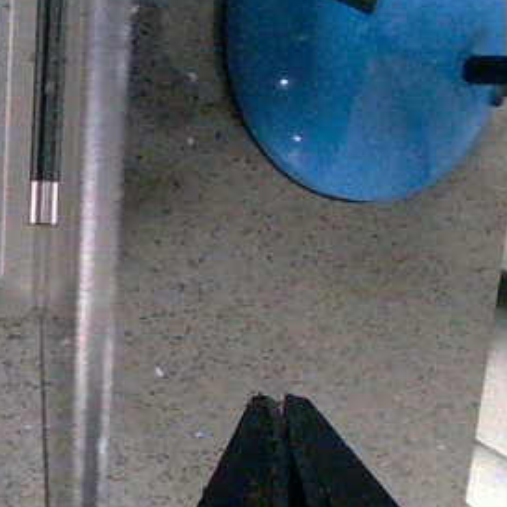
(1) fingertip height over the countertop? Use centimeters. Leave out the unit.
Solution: 18.6
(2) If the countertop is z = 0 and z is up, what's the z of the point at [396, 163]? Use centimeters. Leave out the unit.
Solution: 1.7
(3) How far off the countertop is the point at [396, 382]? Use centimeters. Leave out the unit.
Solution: 0.0
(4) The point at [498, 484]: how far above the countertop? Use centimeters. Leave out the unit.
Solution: 1.8
